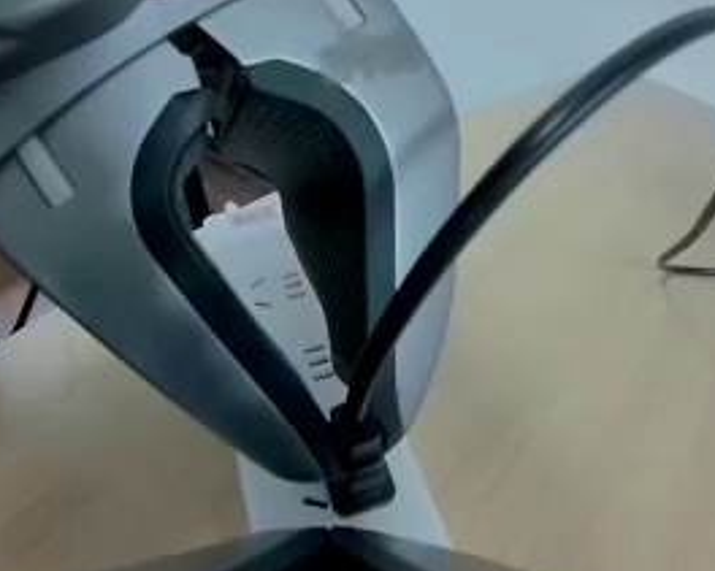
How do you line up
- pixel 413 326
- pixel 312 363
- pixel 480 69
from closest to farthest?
pixel 413 326, pixel 312 363, pixel 480 69

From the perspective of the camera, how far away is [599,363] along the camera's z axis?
19.7 centimetres

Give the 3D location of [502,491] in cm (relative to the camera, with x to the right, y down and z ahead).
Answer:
(6.1, 8.3, 15.1)

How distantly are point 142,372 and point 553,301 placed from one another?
21.7cm

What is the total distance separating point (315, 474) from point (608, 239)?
0.268 metres

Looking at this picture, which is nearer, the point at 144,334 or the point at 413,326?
the point at 144,334

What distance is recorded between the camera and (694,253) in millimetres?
269

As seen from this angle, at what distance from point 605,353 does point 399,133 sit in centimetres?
17.6

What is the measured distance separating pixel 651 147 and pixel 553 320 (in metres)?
0.327

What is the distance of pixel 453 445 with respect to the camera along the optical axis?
0.166 metres

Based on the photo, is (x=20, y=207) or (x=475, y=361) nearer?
(x=20, y=207)

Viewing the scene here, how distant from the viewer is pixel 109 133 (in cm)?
7.7

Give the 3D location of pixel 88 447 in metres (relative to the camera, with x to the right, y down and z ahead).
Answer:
(-0.122, 0.072, 0.154)

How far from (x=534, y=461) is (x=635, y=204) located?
25.8cm

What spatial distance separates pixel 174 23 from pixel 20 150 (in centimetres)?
4.2

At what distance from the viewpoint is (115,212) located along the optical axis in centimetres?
8.0

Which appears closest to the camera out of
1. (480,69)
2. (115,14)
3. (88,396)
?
(115,14)

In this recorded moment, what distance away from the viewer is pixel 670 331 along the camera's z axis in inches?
8.39

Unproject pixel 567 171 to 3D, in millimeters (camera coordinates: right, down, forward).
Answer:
(183, -102, 340)

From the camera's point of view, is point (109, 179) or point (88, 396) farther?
point (88, 396)

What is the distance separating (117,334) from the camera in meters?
0.085

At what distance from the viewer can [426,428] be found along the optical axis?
0.171 meters

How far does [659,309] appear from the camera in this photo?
0.739 ft
